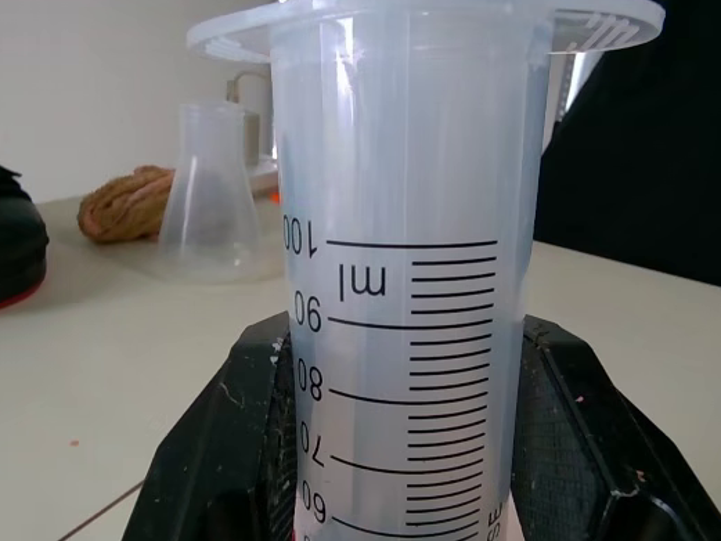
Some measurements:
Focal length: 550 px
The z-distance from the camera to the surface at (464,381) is 73 mm.
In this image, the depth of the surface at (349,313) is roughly 71 mm.
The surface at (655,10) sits 73 mm from the camera.
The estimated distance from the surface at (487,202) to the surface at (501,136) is 8 mm.
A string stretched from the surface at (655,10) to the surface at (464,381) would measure 55 mm.
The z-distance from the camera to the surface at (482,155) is 68 mm.
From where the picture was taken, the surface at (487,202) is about 69 mm away.
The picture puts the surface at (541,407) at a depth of 72 mm.
